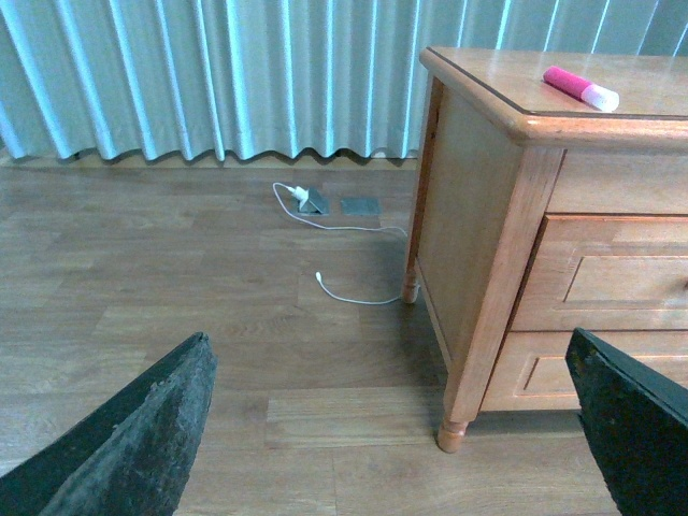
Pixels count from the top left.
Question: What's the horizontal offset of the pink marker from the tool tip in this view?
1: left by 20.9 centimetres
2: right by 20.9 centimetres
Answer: 2

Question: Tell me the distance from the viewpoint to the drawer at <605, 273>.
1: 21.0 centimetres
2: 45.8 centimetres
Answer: 2

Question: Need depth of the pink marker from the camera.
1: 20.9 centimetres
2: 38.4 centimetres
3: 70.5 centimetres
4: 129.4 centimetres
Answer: 2

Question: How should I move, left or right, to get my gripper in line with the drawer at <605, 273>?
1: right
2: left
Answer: 1

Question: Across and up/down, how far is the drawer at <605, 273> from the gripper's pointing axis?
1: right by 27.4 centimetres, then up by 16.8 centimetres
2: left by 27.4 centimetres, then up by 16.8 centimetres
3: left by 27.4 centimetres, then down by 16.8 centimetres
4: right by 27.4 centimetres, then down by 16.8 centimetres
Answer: 4

